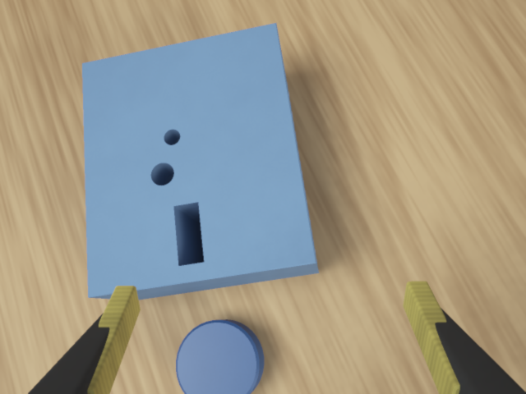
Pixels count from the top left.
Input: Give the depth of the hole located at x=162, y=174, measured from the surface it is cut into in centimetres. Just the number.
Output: 2
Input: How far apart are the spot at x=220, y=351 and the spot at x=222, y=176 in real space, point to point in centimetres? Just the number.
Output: 9
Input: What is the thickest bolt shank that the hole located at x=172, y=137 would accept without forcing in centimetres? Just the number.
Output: 1
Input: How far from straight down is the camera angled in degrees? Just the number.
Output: 17
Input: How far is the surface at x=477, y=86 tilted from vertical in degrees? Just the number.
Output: 90
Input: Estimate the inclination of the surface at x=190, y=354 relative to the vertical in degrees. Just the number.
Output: 90
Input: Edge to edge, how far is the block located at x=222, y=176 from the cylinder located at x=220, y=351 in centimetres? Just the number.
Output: 2
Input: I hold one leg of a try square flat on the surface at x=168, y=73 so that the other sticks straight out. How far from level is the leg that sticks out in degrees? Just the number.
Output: 90
